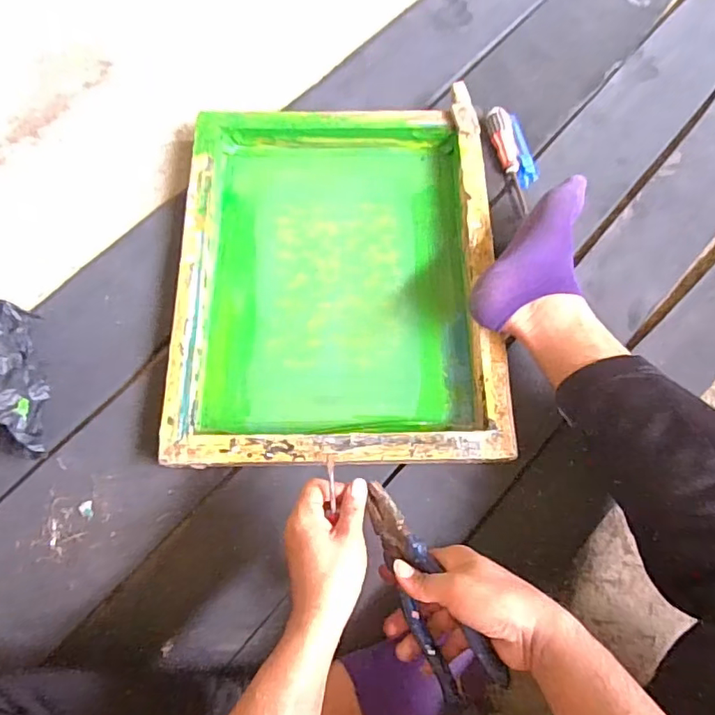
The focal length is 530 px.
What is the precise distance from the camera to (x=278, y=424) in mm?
669

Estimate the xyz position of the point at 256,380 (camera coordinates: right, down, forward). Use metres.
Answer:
(-0.130, 0.029, 0.679)

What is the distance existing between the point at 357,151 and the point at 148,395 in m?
0.46

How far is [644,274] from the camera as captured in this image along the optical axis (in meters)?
0.74

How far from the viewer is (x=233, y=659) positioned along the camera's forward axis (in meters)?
0.56

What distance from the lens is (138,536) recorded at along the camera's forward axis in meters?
0.61

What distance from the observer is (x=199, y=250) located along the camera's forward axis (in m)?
0.69

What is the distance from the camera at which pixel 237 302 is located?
701mm

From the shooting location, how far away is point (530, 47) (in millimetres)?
866

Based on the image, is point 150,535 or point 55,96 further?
point 55,96

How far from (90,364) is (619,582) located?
2.350ft

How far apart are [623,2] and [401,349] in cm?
73.0

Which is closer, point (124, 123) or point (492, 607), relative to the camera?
point (492, 607)

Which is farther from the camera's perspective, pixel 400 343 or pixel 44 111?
pixel 44 111

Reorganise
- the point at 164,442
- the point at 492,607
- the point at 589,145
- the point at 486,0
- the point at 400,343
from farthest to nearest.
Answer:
the point at 486,0, the point at 589,145, the point at 400,343, the point at 164,442, the point at 492,607

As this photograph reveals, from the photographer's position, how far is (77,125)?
82.1 cm

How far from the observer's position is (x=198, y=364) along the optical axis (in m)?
0.65

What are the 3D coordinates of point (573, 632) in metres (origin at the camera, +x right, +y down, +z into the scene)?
(0.158, 0.201, 0.386)

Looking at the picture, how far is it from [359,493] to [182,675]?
270 millimetres

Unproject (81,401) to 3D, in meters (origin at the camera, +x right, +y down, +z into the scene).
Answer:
(-0.372, 0.059, 0.709)

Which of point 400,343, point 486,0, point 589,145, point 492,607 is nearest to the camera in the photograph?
point 492,607

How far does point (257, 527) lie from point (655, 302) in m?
0.60

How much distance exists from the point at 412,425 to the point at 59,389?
463mm
